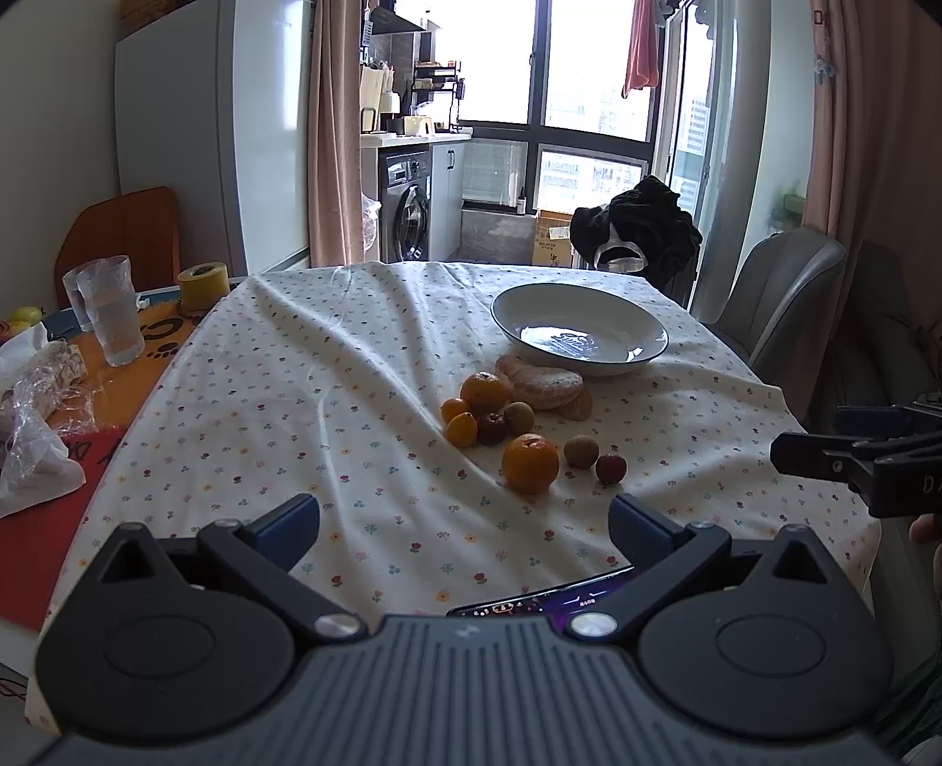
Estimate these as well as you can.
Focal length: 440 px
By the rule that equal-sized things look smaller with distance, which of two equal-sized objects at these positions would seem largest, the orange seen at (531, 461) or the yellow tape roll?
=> the orange
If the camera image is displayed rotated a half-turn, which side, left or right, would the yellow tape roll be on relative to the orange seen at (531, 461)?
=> right
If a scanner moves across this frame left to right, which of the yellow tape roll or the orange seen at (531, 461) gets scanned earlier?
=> the yellow tape roll
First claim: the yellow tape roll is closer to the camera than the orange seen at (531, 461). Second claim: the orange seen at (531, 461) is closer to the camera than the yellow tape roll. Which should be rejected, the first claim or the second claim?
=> the first claim
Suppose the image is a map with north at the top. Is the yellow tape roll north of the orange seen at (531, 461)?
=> yes
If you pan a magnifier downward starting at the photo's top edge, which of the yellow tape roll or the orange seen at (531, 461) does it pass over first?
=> the yellow tape roll
